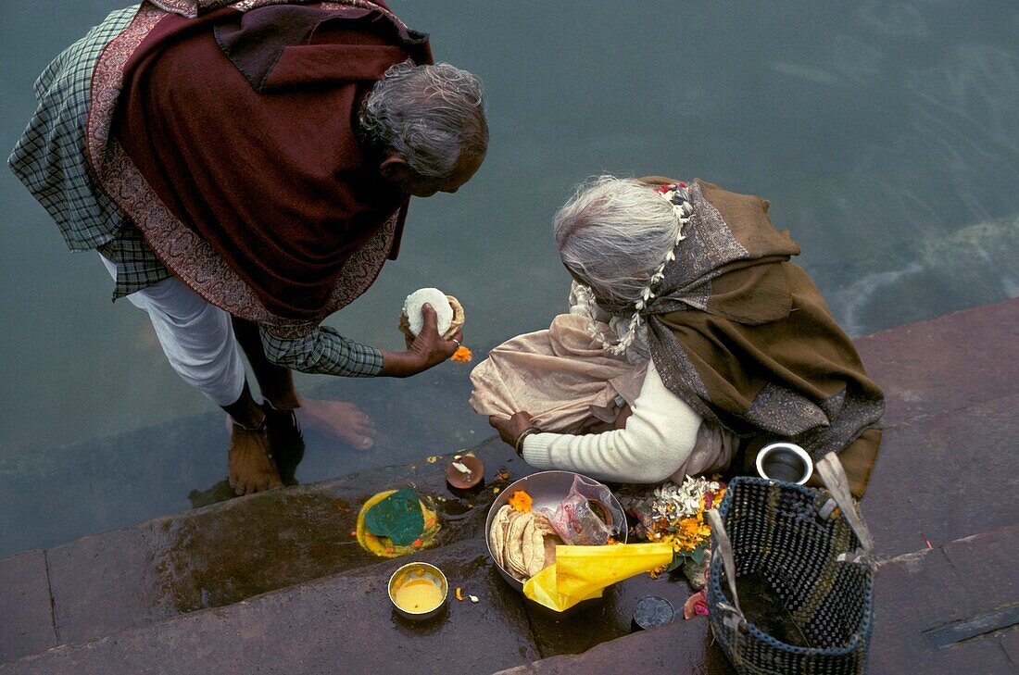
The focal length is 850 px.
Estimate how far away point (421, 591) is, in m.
2.63
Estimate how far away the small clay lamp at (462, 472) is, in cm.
325.4
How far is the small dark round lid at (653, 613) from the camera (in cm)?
259.4
